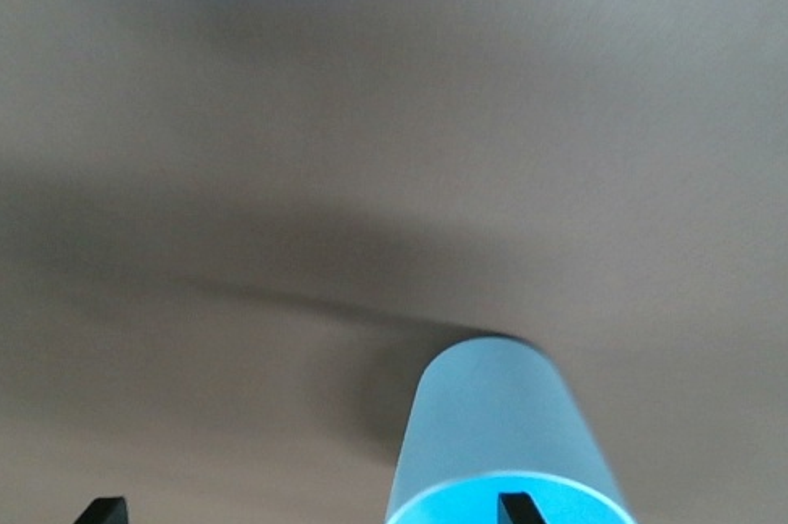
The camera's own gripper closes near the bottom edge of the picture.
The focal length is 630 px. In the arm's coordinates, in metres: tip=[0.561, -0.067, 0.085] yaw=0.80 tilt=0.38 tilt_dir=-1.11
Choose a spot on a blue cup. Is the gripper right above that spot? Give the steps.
Blue cup: pixel (499, 426)
Spot straight below the gripper: (358, 318)
Gap right in the picture ≈ 0.050 m
Gap up in the picture ≈ 0.004 m
Picture right, in the arm's axes = (cos(yaw), sin(yaw)) = (cos(0.80), sin(0.80)) = (0.697, 0.717)
Picture up, in the arm's axes = (-sin(yaw), cos(yaw)) = (-0.717, 0.697)
Move = gap right · picture right + gap up · picture up = 0.050 · (0.697, 0.717) + 0.004 · (-0.717, 0.697) = (0.032, 0.039) m
Goal = tip + move = (0.561, -0.067) + (0.032, 0.039) = (0.593, -0.028) m
Length of the move = √(0.032² + 0.039²) = 0.050 m
Lined up (within 0.02 m)? 0.050 ≥ 0.02, so no
